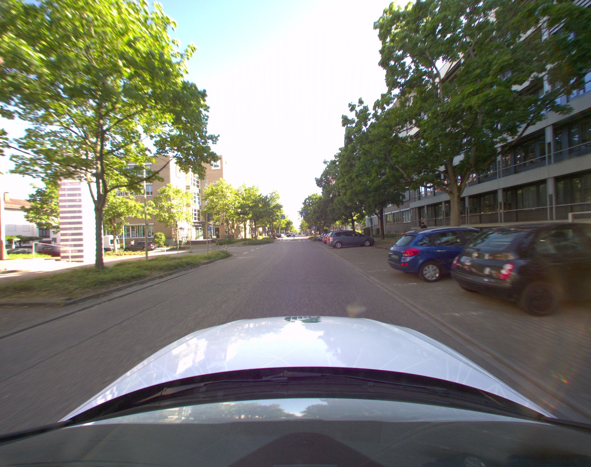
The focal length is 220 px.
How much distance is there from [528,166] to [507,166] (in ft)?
5.96

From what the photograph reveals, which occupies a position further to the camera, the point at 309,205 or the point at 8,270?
the point at 309,205

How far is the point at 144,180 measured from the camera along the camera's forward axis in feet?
35.6

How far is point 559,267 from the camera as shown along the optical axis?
12.1ft

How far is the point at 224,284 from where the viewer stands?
7.09 metres

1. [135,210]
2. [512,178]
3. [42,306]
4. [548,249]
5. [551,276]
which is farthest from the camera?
[135,210]

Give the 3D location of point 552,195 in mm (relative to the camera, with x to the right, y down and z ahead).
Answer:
(17235, -2445, 15052)

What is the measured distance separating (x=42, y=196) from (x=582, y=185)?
5884 cm

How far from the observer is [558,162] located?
14.6m

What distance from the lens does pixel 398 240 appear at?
7.17m

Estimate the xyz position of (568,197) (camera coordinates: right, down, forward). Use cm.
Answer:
(1843, -233, 1517)

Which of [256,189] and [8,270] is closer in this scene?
[8,270]

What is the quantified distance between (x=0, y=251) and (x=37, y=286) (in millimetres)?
17421

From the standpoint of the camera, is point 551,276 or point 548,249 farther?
point 548,249

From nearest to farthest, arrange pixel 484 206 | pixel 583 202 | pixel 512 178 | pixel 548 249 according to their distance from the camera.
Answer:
1. pixel 548 249
2. pixel 583 202
3. pixel 512 178
4. pixel 484 206

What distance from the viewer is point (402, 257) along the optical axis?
6529 mm

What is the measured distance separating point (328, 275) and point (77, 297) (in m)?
7.32

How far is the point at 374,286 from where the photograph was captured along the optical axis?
21.1ft

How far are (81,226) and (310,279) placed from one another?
62.5 feet

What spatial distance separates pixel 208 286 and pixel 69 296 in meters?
3.48

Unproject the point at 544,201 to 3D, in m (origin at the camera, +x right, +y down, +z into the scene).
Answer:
(18.69, -2.34, 16.88)

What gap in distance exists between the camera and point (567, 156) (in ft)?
49.6

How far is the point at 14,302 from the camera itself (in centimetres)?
543
